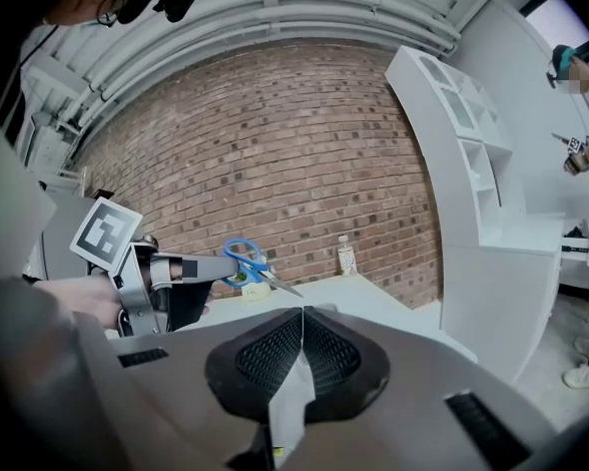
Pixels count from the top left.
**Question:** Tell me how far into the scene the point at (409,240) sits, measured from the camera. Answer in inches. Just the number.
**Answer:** 27.9

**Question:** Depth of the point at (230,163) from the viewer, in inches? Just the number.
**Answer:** 27.9

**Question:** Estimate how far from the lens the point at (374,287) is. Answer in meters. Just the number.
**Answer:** 0.475

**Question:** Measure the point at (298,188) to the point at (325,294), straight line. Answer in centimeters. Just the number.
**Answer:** 48.5

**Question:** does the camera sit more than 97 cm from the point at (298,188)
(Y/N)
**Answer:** N

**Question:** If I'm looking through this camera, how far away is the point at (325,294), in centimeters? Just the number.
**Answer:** 53.3

